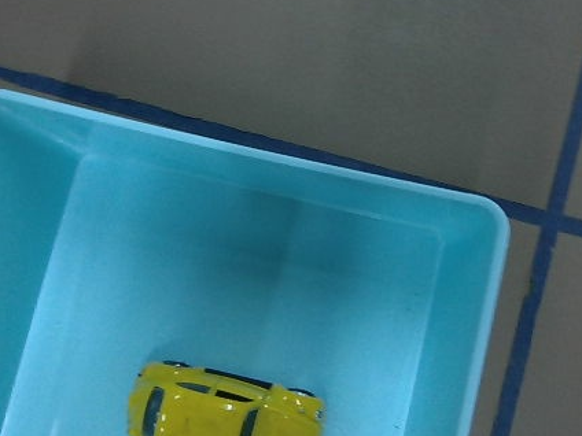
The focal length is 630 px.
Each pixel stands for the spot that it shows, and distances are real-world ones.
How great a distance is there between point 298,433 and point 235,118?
184 mm

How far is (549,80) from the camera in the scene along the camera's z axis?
14.73 inches

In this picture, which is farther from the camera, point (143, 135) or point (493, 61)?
point (493, 61)

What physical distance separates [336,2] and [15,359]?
0.935ft

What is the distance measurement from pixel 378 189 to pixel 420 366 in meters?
0.126

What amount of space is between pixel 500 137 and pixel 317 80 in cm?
11.6

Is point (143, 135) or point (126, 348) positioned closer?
point (143, 135)

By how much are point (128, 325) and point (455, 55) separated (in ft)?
0.834

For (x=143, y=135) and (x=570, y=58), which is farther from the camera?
(x=570, y=58)

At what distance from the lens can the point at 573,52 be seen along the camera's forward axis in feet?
1.227

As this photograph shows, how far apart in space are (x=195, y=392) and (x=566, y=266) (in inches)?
8.72

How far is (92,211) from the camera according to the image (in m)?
0.389

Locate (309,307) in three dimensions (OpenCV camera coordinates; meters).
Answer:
(0.011, 0.052, 0.375)

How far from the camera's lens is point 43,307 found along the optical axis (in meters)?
0.387

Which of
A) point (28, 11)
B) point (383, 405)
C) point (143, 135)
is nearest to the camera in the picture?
point (143, 135)

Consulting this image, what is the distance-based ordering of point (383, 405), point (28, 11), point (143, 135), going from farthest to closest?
point (28, 11) → point (383, 405) → point (143, 135)

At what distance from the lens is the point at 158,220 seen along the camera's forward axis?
15.17 inches

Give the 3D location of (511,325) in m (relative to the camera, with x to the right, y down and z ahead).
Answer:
(0.128, 0.063, 0.368)

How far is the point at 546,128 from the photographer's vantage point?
1.223ft

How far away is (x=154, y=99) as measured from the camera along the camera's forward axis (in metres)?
0.392

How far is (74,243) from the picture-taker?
389mm

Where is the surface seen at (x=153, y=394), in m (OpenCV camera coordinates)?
(-0.073, 0.093, 0.348)

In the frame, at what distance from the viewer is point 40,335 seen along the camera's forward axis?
1.268ft
